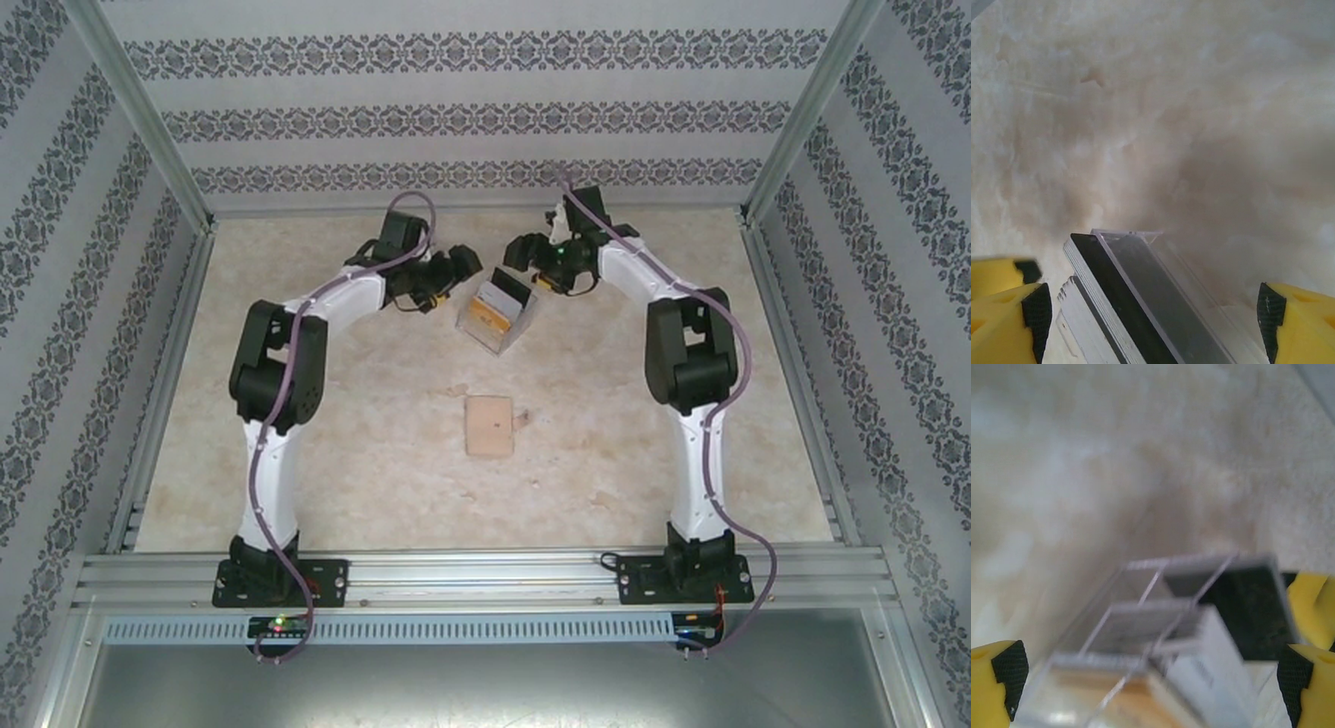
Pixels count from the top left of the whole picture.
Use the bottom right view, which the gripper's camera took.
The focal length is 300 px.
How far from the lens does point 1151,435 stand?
0.183 metres

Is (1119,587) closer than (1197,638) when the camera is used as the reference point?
No

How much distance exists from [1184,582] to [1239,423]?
0.170 m

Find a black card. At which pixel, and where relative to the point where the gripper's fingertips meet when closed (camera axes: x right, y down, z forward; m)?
(1246, 607), offset (0.047, -0.004, 0.056)

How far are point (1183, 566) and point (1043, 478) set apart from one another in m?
0.078

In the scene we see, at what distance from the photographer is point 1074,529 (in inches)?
5.93

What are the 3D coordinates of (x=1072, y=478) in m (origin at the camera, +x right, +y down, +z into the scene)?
(-0.040, -0.033, 0.147)

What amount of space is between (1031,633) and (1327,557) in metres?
0.476

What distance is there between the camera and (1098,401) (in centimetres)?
15.4

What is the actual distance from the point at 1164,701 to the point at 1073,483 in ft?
0.358

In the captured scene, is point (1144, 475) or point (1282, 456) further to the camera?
point (1282, 456)

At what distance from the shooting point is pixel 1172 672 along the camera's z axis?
0.124 m

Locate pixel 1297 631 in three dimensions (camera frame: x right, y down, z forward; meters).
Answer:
(0.076, 0.045, 0.155)

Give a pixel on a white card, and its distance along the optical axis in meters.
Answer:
(1205, 656), 0.126 meters

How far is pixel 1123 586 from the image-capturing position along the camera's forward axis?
17.7cm

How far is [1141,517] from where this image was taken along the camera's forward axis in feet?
0.599

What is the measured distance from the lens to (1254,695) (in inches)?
6.68

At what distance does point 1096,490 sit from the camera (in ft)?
0.517

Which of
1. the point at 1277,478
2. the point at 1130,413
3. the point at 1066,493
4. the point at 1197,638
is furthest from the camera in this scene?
the point at 1277,478
